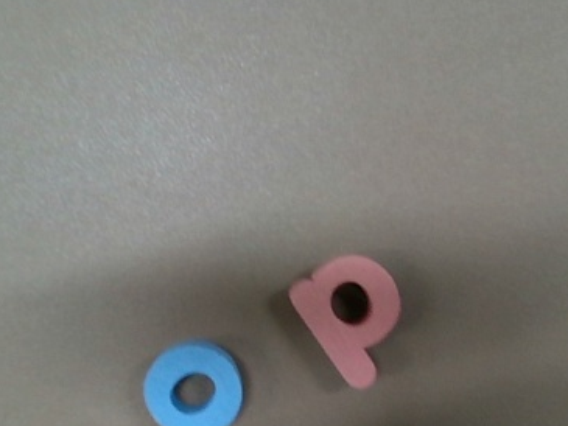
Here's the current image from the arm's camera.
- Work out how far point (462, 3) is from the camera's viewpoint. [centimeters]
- Roughly 16.6 centimeters.
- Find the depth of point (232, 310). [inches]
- Roughly 6.4 inches.
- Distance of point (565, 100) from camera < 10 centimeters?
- No.
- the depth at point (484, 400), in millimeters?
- Roughly 165 millimeters.
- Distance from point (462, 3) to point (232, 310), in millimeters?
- Roughly 103 millimeters.
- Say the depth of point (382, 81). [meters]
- Roughly 0.164 meters.
